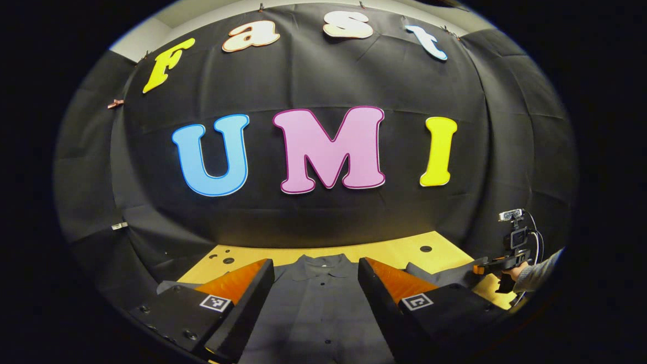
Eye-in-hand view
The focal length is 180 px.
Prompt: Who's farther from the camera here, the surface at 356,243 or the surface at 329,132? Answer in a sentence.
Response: Of the surface at 356,243 and the surface at 329,132, the one with the larger depth is the surface at 356,243.

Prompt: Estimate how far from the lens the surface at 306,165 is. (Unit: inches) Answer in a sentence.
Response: The distance from the camera to the surface at 306,165 is 22.3 inches.

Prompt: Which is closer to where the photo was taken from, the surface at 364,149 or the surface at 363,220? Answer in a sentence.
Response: The surface at 364,149 and the surface at 363,220 differ in depth, and the closer of them is the surface at 364,149.

